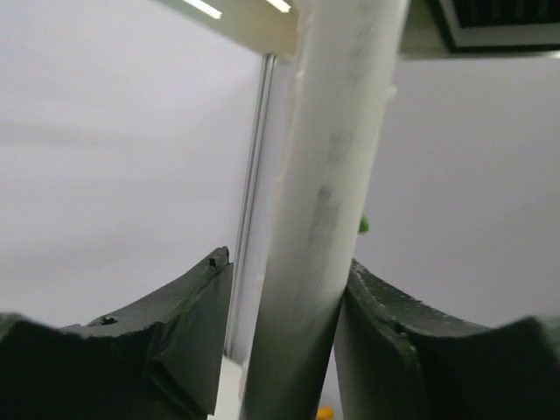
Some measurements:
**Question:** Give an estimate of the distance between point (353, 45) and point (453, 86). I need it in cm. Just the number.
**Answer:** 74.8

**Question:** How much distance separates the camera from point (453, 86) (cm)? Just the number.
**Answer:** 70.9

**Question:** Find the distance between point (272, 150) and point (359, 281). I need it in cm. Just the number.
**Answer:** 90.1

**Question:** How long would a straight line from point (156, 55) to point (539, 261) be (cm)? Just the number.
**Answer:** 83.5

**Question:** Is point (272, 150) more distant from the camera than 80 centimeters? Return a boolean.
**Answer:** true

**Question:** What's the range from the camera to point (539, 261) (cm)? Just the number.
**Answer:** 64.9

